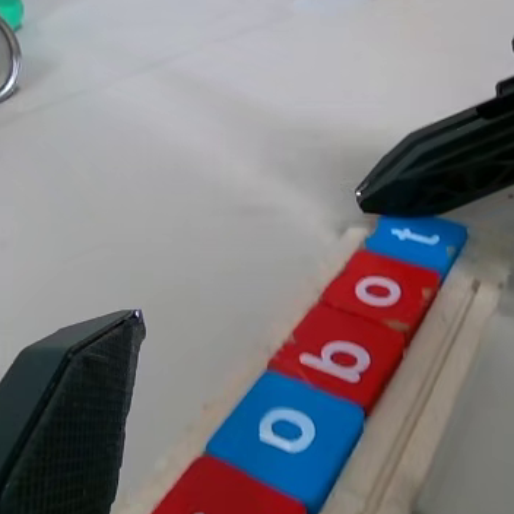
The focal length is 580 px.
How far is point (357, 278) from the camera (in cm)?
18.9
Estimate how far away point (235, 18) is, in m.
0.46
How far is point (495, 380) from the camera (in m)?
0.16
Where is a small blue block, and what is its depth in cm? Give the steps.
Pixel: (291, 435)
Edges: (240, 404), (344, 467)
Apparent span = √((344 − 240)² + (467 − 404)²) = 122 px
Physical span ≈ 3.2 cm
Depth = focal length × physical span / apparent span = 580 × 3.2 / 122 = 15.2 cm
